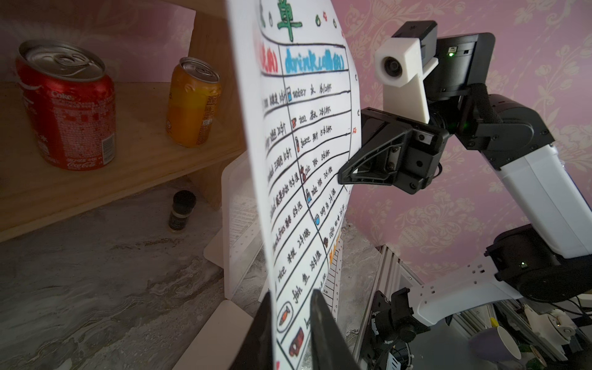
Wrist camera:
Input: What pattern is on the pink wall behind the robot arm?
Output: The pink wall has a pale floral pattern.
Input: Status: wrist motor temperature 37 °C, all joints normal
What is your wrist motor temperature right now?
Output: 37 °C.
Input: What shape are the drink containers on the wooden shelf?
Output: Cylindrical.
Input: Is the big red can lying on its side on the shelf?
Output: No, it's standing upright.
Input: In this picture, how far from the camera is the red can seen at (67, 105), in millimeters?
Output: 184 mm.
